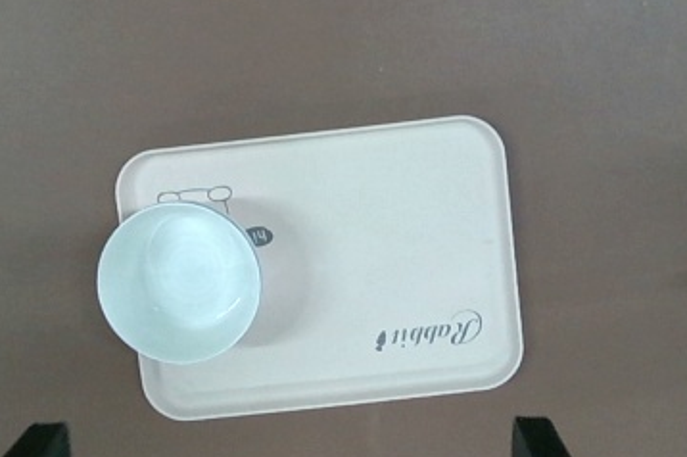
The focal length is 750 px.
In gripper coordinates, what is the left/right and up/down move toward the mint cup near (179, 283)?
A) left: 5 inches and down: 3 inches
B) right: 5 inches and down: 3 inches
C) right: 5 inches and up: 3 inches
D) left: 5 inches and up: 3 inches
A) left: 5 inches and down: 3 inches
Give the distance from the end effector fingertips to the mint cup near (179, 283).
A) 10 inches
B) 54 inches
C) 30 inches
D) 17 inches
D) 17 inches
